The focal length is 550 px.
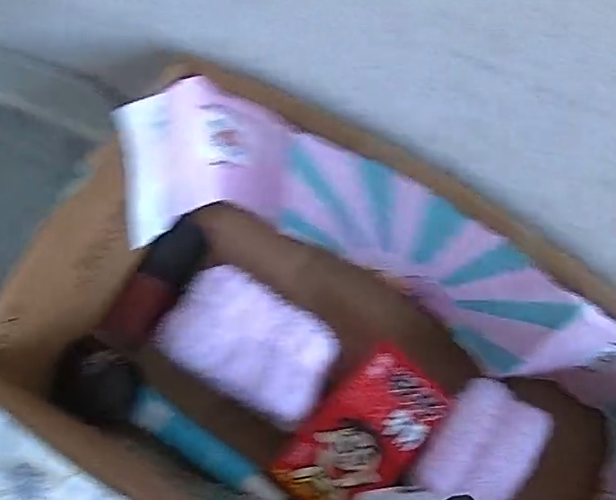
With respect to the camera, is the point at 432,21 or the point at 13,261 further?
the point at 13,261

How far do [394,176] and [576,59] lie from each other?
0.327 ft

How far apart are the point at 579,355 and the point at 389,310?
107 millimetres

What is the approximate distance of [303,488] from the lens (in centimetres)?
24.0

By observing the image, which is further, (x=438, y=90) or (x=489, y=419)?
(x=489, y=419)

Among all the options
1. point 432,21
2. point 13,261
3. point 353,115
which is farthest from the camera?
point 13,261

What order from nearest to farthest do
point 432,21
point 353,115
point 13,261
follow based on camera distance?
point 432,21 < point 353,115 < point 13,261

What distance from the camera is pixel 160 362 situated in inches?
10.78

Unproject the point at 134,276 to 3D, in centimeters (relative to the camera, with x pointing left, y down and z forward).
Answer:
(9.0, 1.3, 27.7)

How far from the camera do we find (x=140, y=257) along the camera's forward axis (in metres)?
0.277

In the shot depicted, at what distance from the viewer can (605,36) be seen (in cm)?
13.5

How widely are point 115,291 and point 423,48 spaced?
188 millimetres

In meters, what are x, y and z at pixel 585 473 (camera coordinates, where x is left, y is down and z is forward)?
(-0.169, 0.119, 0.276)

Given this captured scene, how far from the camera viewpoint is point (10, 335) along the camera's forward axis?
0.658 ft

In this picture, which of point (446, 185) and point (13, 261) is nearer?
point (446, 185)

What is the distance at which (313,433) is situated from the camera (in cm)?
25.0

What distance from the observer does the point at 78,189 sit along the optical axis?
21.5cm

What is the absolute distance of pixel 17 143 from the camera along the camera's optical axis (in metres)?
0.340

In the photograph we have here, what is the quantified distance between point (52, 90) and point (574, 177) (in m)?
0.297

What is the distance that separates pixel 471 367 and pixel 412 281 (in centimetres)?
5.9

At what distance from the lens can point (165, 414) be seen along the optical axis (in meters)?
0.253

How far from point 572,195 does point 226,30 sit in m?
0.145

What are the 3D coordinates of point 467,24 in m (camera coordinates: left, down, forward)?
(-0.052, -0.071, 0.158)
